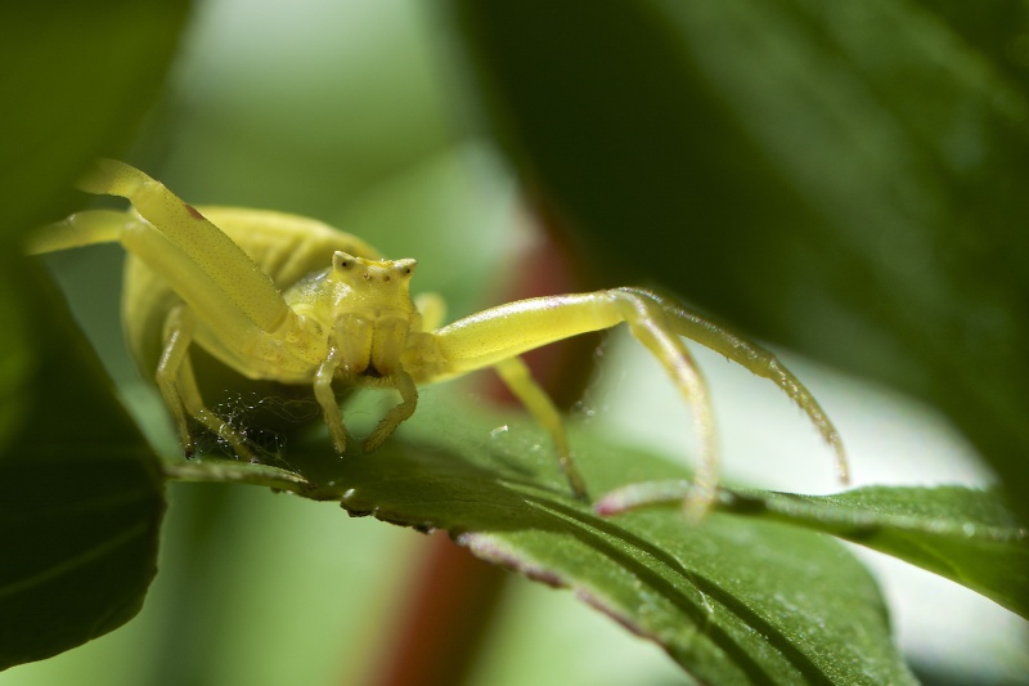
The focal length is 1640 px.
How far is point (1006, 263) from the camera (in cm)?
3.6
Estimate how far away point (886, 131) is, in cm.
3.8
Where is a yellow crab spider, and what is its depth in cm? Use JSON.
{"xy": [358, 321], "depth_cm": 4.0}
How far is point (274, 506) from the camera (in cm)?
5.5
